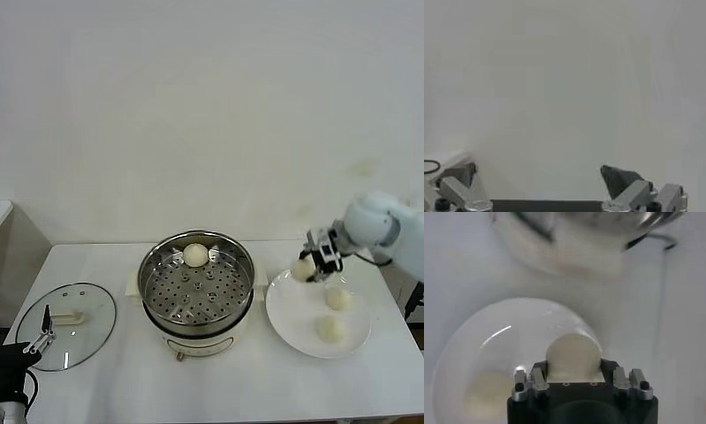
Estimate, in the real 3D scene, the distance from point (564, 6) to point (594, 197). I need it in mm. A rough figure will do. Just the number.
390
Give the 3D distance separating point (579, 118) and point (531, 115). I need it in mm. A rough figure will do. Just the number.
99
Point (580, 45) and point (572, 68): distance in mm? A rough figure will do. Just the number.
50
Give the depth of point (564, 6) relative to the camera. I need it in mm. A rough figure will do. Just the number.
658
What's the z-distance of point (531, 115) from the camera in mm? A rough figure will do. Just the number.
670
Tell me the distance from the viewpoint to point (572, 68). I need it in mm. A rough figure will do. Just the number.
659
Where along the depth axis is point (594, 197), counting from the camera in mm? A rough figure will do. Just the number.
658
